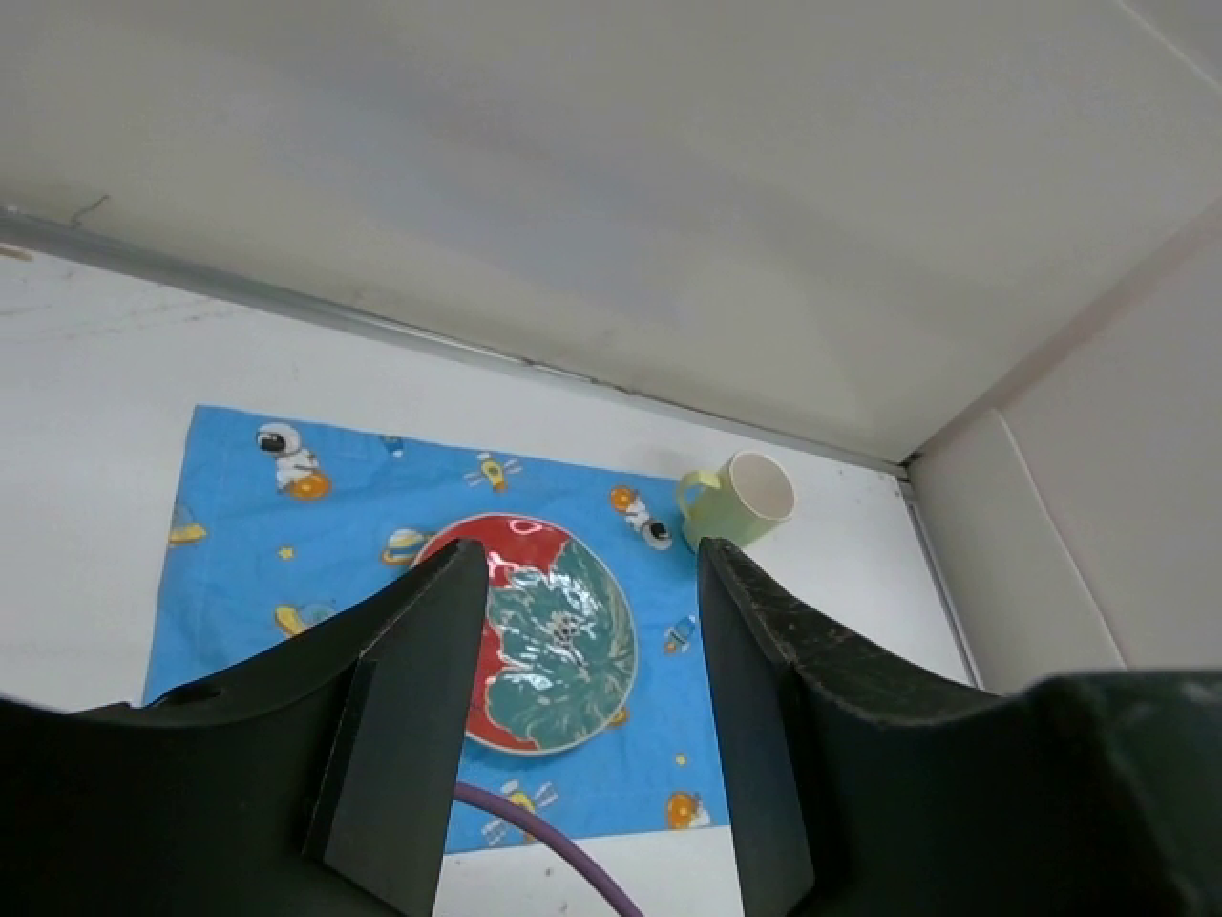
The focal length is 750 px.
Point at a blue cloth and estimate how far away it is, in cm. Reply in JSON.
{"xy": [298, 516], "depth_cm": 61.5}
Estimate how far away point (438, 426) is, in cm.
73.7
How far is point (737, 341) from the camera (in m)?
0.88
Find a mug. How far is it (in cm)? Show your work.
Position in the image: (745, 501)
Edge pixels: (685, 522), (789, 479)
Apparent span = √((789 − 685)² + (522 − 479)²) = 113 px
Actual span ≈ 11.7 cm
Depth = focal length × actual span ÷ apparent span = 750 × 11.7 ÷ 113 = 77.7 cm
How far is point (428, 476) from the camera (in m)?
0.70
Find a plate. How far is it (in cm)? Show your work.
Position in the image: (558, 648)
Edge pixels: (502, 514), (570, 747)
Apparent span = √((570 − 502)² + (747 − 514)²) = 243 px
Actual span ≈ 21.5 cm
Depth = focal length × actual span ÷ apparent span = 750 × 21.5 ÷ 243 = 66.4 cm
